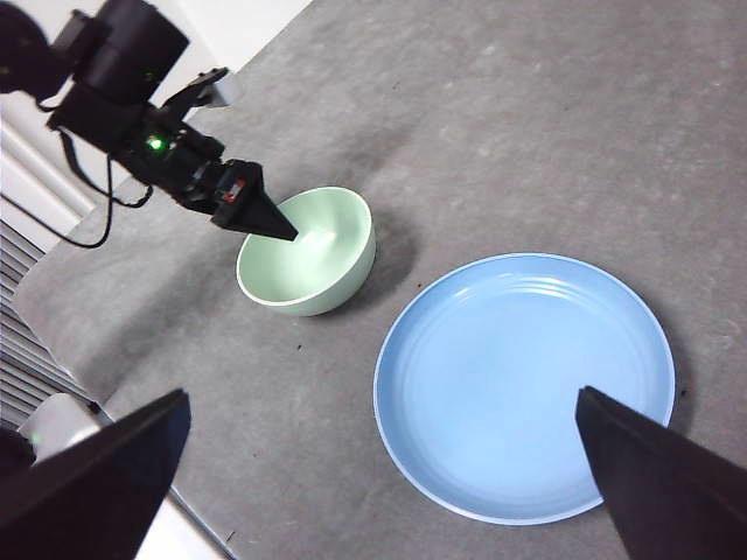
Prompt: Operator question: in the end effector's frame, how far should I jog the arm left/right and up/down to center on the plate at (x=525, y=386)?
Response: Shift 10.0 centimeters right and 13.2 centimeters down.

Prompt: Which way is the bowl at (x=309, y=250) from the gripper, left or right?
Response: Left, judging by the image.

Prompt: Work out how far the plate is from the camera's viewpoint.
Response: It's about 36.9 centimeters away.

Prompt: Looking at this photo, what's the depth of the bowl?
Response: 53.6 centimeters from the camera.

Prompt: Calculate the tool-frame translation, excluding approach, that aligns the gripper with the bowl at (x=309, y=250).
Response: Move the gripper 7.4 centimeters left and 9.5 centimeters down.

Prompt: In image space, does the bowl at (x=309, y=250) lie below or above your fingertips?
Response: In the photo, the bowl at (x=309, y=250) is above the fingertips.

